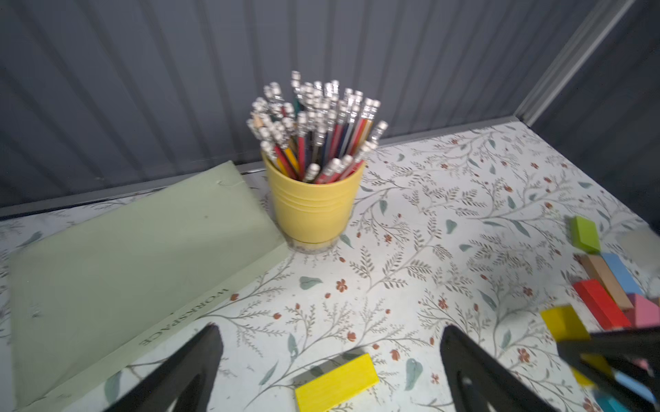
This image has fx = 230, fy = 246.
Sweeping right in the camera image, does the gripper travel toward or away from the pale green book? Away from.
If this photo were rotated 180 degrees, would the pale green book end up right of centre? Yes.
